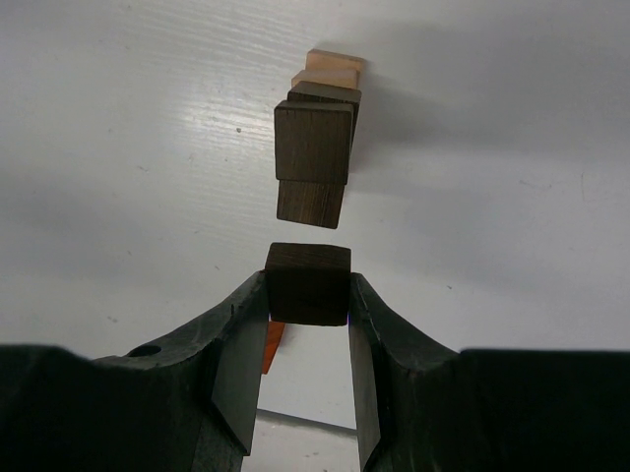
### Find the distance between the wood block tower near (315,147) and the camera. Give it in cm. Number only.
15.1

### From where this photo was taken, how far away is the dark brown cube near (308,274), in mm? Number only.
136

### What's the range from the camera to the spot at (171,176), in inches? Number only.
10.4

